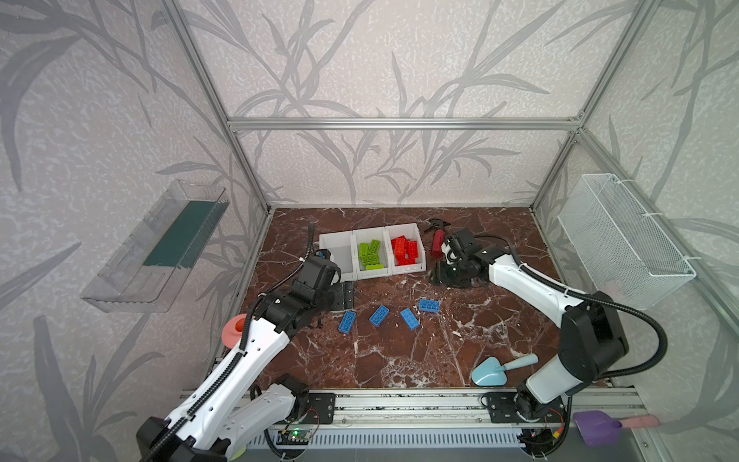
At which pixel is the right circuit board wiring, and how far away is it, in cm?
(539, 442), 73.3 cm
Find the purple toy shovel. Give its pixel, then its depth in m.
(596, 428), 0.714 m
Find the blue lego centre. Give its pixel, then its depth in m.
(378, 317), 0.896 m
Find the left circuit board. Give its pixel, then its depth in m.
(282, 436), 0.709 m
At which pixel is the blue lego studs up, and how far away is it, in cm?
(411, 320), 89.3 cm
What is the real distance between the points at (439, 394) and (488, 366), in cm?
16.2
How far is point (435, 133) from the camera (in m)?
1.01
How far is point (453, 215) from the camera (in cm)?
120.7
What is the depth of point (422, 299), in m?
0.96
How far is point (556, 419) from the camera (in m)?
0.73
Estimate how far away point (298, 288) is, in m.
0.56
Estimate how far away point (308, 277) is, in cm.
55.8
